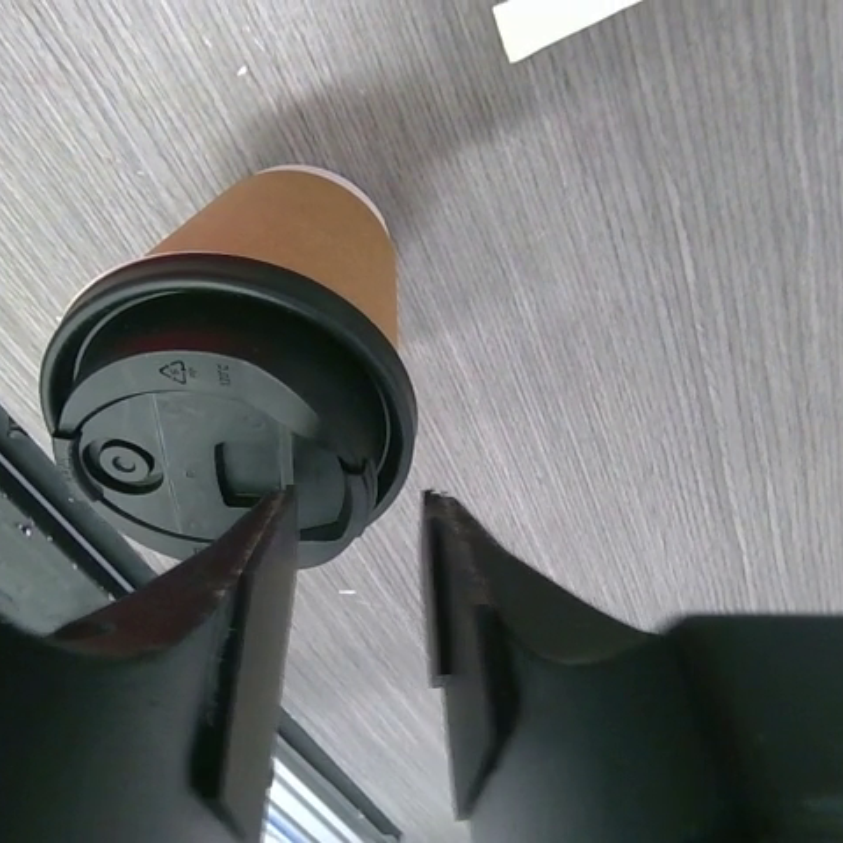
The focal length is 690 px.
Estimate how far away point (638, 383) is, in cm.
25.6
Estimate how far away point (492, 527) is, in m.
0.317
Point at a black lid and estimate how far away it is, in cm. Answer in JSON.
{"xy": [208, 378], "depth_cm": 13.6}
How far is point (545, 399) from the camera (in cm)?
26.6
